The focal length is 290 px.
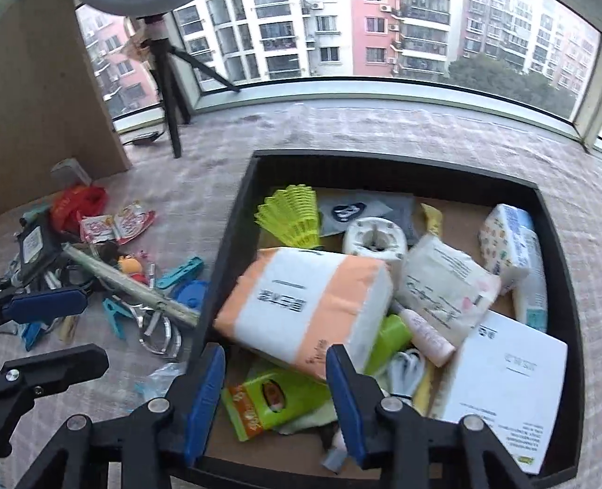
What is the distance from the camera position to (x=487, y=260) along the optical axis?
0.253 m

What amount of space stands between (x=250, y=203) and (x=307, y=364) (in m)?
0.185

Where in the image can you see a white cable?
(405, 371)

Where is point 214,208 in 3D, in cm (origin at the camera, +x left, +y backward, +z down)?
(10.4, -33.7, -4.5)

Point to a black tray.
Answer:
(559, 277)

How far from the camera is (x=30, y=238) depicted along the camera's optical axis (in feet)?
0.993

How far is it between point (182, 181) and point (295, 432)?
13.39 inches

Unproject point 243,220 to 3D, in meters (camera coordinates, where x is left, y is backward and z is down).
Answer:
(0.057, -0.281, -0.024)

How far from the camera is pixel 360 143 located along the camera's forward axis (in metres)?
0.383

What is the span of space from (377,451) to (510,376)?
196 millimetres

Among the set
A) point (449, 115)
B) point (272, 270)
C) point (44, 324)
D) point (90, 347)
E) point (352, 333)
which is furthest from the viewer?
point (449, 115)

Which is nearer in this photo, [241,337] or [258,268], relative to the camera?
[241,337]

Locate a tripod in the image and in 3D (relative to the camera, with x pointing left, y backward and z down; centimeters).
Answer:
[169,86], at (18.1, -33.9, -23.5)

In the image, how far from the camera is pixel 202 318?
216 millimetres

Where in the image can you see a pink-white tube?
(426, 334)

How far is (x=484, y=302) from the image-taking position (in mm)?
200

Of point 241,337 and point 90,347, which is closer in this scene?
point 90,347

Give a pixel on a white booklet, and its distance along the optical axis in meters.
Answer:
(503, 385), 0.167 meters

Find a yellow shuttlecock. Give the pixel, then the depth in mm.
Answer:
(293,217), 267 mm

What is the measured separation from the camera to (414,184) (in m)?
0.303

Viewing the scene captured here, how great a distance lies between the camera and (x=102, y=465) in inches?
1.76

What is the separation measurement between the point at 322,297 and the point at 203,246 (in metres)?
0.173

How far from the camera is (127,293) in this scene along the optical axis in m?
0.262
